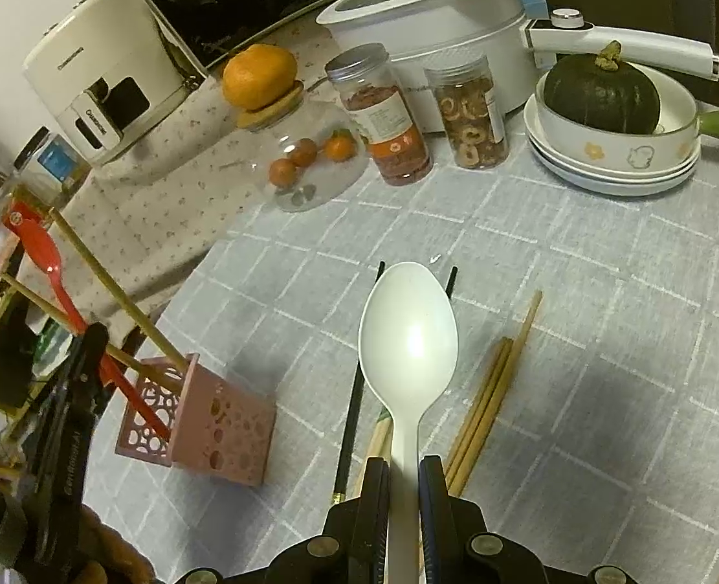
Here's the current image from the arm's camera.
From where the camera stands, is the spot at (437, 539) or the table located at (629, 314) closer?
spot at (437, 539)
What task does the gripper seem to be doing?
It seems to be picking up utensils from the table, perhaps to put them in a holder.
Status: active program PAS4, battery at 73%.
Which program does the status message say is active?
The active program is PAS4.
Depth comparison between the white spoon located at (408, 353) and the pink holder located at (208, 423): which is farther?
pink holder
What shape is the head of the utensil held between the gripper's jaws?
It is an oval that narrows toward the handle.
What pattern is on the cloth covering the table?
A grid of pale lines
